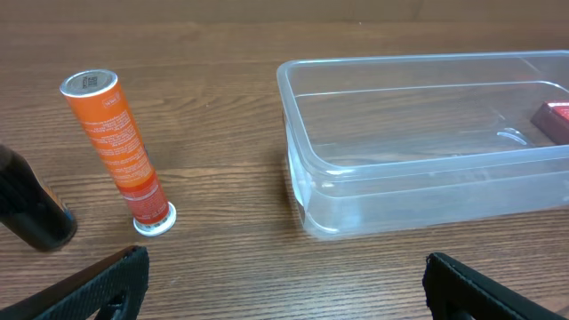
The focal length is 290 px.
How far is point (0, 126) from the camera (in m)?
0.317
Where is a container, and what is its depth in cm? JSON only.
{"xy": [420, 150], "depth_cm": 32.4}
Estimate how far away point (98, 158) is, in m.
0.293
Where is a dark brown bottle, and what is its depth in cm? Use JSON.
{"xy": [36, 217], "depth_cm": 20.2}
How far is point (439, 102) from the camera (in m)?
0.304
